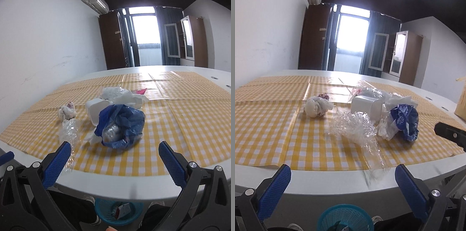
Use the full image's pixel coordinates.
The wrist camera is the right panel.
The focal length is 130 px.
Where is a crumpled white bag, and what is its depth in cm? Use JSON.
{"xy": [316, 107], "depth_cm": 28.9}
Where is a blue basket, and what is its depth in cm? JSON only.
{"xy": [345, 227], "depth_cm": 58.4}
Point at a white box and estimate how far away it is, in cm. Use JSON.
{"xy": [367, 106], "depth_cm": 28.8}
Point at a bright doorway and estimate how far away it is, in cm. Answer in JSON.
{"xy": [351, 40], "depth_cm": 297.6}
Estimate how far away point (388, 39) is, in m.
2.54
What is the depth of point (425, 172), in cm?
19.2
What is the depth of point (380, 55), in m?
2.90
